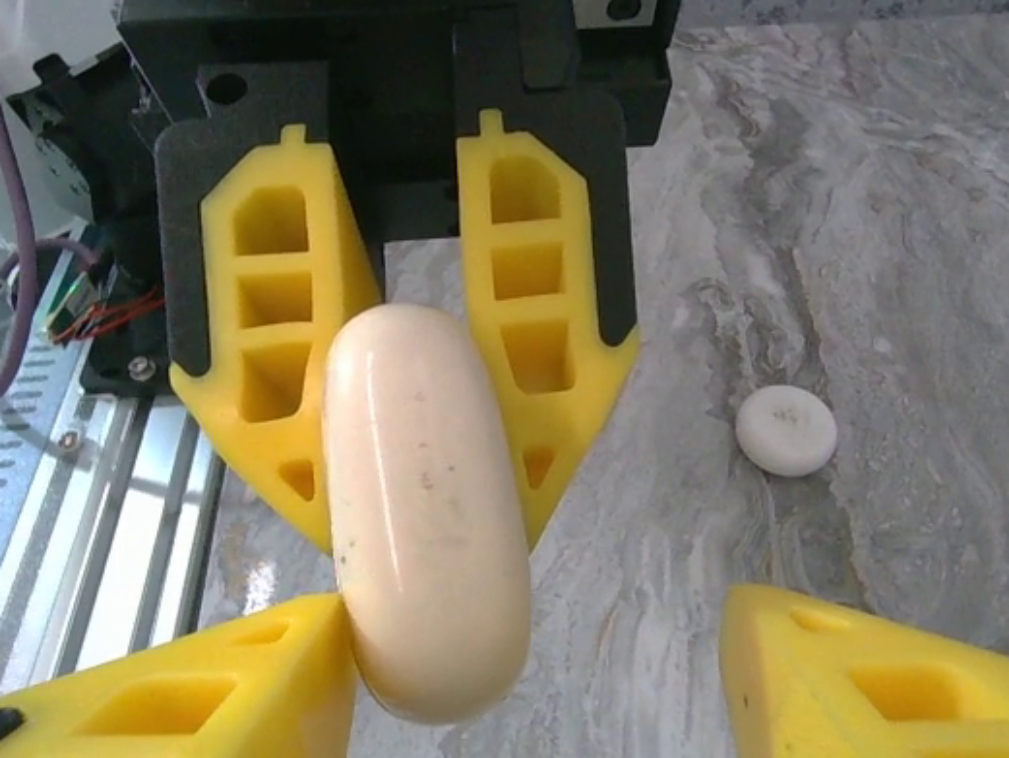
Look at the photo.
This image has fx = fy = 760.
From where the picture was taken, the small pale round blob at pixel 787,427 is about 37.5 cm away.
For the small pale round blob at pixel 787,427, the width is 4.8 cm.
